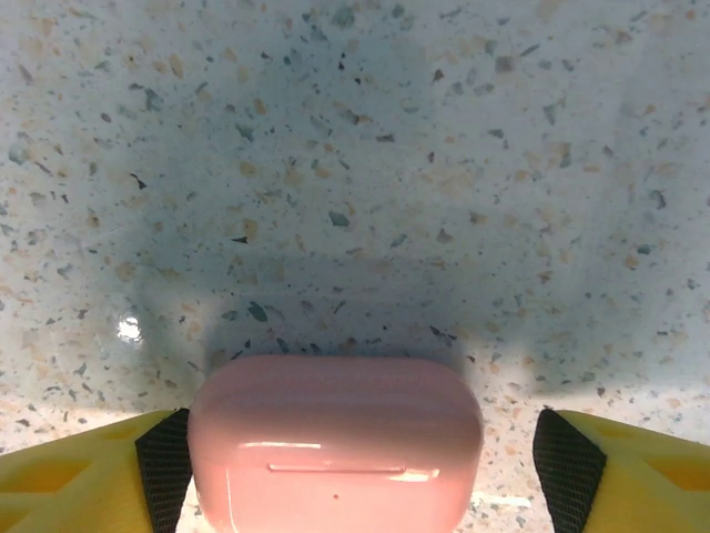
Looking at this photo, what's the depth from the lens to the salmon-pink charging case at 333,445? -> 0.079 m
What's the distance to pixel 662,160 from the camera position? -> 0.083 m
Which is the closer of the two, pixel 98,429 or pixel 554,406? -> pixel 98,429
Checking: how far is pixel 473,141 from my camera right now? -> 0.081 m
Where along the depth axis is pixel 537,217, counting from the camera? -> 0.087 m
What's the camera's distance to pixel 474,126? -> 0.080 m
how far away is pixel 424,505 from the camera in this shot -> 0.086 m
